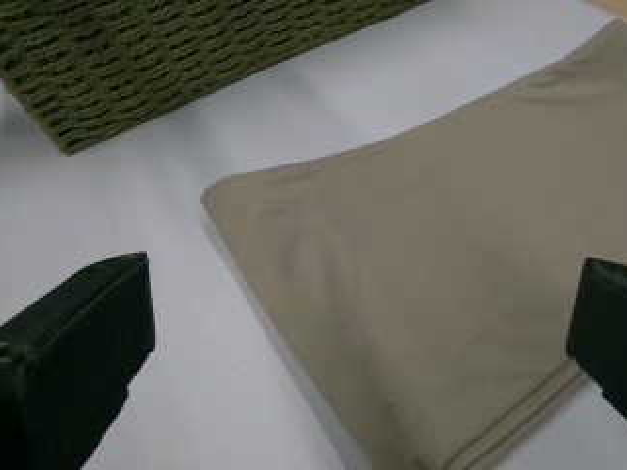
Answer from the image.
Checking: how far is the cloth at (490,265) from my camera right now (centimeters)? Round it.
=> 21 centimeters
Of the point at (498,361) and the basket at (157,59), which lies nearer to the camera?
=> The point at (498,361)
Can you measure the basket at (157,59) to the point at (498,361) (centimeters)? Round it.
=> 29 centimeters
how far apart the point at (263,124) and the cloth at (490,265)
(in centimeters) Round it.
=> 19 centimeters
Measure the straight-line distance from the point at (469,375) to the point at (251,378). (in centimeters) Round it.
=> 10 centimeters
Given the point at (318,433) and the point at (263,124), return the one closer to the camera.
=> The point at (318,433)
